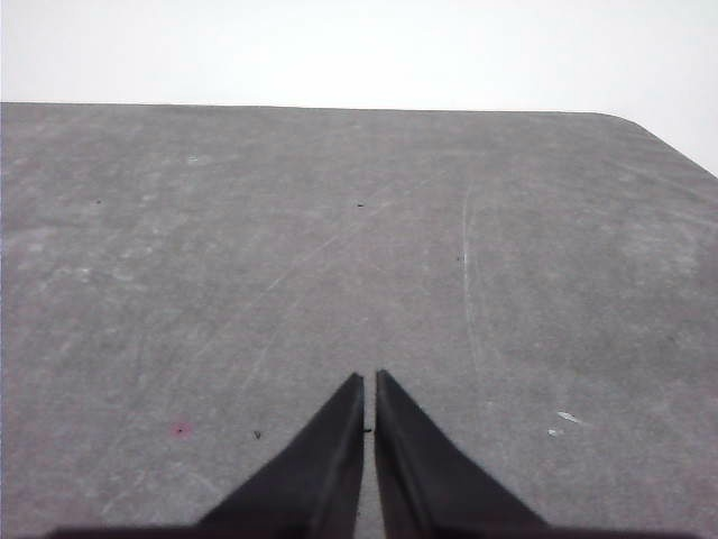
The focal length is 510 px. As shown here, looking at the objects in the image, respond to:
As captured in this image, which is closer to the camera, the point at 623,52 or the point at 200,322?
the point at 200,322

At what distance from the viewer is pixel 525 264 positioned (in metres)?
0.380

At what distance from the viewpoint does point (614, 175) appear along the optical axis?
0.528 meters

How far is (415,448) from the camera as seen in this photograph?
0.086 metres

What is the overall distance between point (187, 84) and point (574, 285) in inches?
21.67

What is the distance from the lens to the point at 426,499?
72mm

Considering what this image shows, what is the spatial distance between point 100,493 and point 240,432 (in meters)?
0.062

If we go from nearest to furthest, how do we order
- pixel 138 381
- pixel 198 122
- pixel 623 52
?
pixel 138 381, pixel 198 122, pixel 623 52

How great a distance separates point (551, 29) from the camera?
646 mm

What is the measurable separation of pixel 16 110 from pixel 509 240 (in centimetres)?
62.7

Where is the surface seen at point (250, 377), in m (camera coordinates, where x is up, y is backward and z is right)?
(-0.059, -0.275, -0.064)

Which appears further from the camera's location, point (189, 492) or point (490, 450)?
point (490, 450)

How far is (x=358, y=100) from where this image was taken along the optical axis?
2.248 feet

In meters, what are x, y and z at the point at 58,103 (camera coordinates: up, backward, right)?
(0.213, -0.662, -0.402)

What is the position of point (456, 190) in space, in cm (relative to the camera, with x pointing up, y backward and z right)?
(7.4, -48.5, 8.4)

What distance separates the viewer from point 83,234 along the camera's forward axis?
0.394 metres

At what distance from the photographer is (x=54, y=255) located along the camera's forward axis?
36.8 cm

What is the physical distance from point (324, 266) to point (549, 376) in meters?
0.169

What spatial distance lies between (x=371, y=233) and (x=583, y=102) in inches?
17.83

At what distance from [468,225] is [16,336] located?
12.85 inches

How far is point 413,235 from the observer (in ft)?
1.350

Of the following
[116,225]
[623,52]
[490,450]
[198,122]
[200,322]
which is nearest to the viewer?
[490,450]

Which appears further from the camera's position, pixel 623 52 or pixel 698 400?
pixel 623 52
